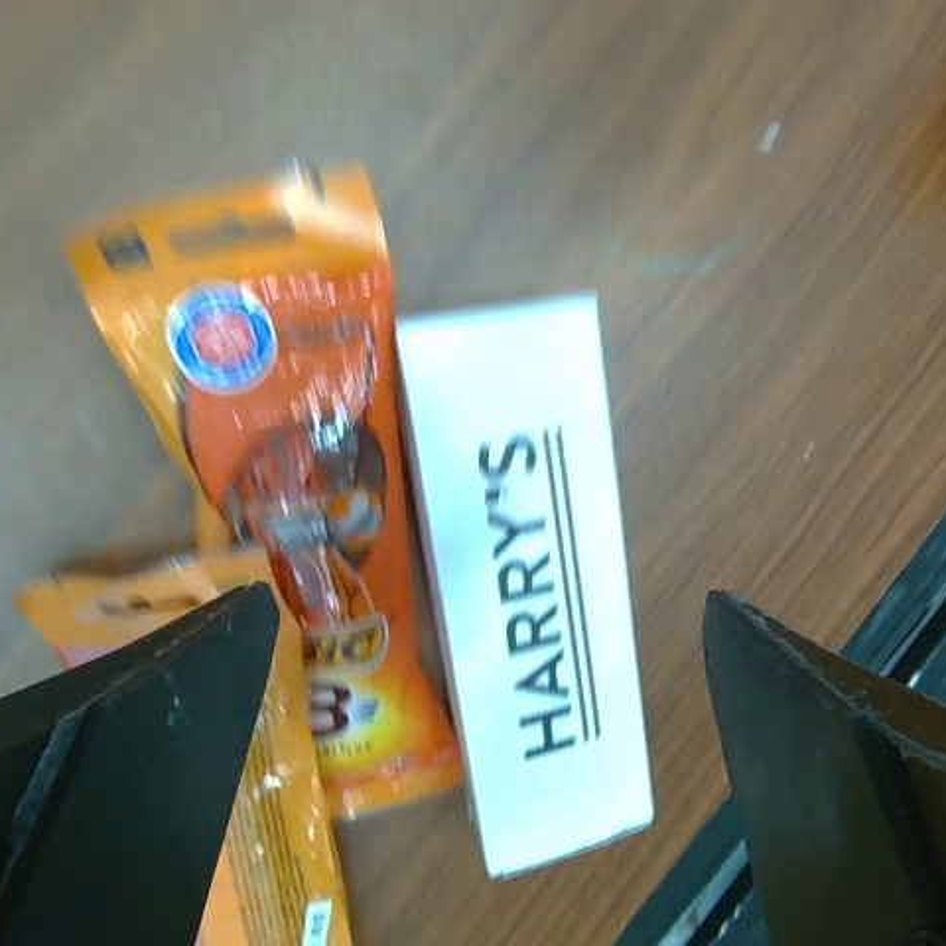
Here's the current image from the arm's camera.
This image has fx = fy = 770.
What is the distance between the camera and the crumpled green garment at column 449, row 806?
I can't spot any crumpled green garment.
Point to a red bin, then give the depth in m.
I can't find the red bin in this picture.
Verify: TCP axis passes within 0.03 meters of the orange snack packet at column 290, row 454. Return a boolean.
False
